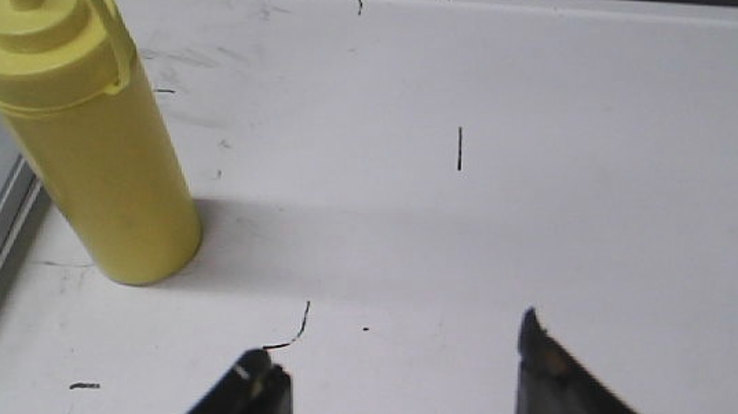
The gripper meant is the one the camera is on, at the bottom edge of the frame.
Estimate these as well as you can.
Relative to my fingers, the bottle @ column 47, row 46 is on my left.
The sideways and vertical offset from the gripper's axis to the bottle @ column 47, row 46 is 5.2 in left and 1.5 in up.
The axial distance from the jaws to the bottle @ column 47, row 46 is 6.5 in.
